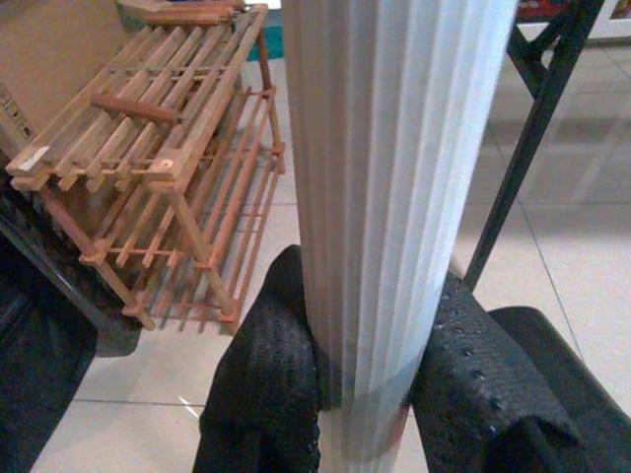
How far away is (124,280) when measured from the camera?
800 millimetres

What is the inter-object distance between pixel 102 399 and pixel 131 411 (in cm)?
6.9

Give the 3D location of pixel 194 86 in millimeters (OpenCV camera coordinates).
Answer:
(-211, -251, 678)

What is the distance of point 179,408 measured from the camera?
761 millimetres

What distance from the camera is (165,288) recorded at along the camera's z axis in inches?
36.05

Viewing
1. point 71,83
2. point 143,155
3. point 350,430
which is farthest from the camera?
point 71,83

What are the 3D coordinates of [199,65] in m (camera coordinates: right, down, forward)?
(-0.208, -0.294, 0.696)

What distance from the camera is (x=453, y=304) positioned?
0.224ft

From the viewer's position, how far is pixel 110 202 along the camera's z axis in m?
0.75

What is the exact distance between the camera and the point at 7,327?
63.9cm

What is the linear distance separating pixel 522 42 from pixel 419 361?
2.219 feet

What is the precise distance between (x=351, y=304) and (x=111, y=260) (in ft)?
2.56

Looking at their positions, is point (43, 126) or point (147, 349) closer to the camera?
point (43, 126)

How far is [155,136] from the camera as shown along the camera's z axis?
57.7 cm

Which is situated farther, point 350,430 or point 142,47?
point 142,47

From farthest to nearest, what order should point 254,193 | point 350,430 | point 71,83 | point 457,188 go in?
point 254,193
point 71,83
point 350,430
point 457,188

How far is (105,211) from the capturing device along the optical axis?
0.74 metres

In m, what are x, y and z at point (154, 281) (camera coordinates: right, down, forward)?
(-0.346, 0.098, 0.840)

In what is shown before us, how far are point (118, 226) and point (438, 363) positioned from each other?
2.452ft

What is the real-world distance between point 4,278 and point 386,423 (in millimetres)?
771

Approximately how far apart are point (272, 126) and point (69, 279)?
1.955ft

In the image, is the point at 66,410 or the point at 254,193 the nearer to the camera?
the point at 66,410

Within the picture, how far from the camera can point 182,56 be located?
723 millimetres
